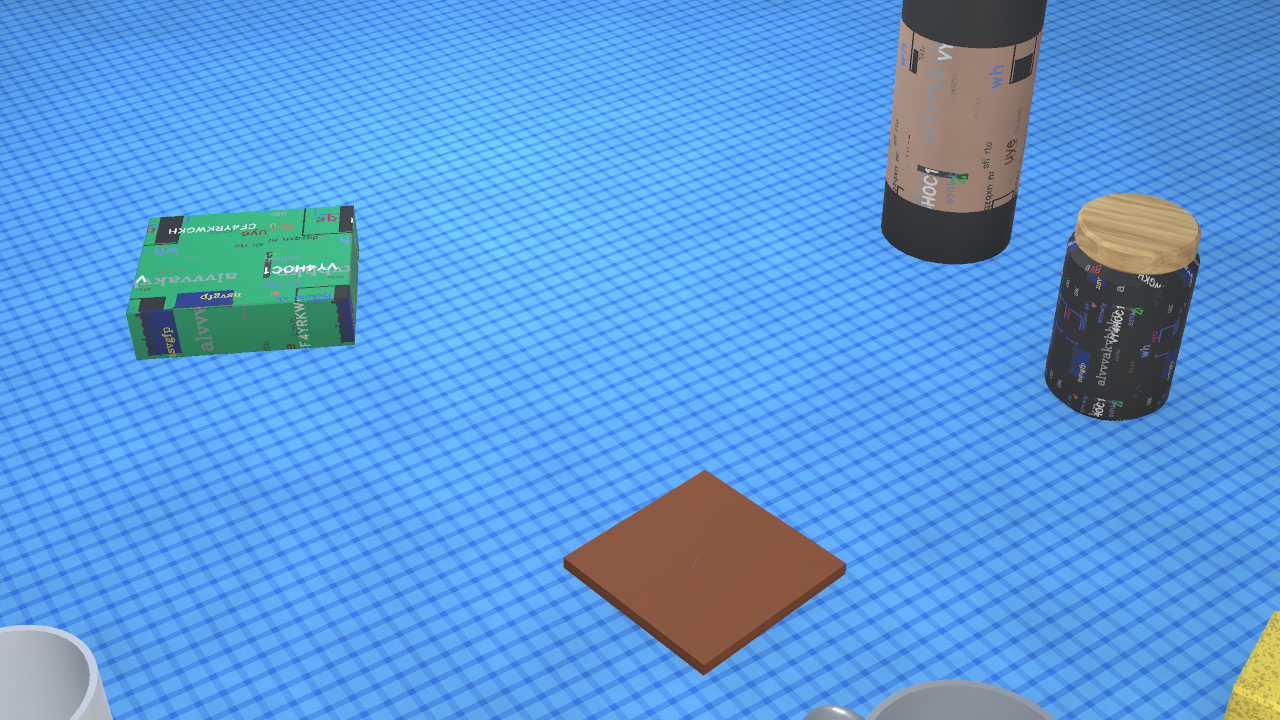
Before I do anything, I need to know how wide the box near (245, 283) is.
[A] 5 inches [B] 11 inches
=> A
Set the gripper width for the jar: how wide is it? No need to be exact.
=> 3 inches
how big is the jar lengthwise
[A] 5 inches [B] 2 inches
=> A
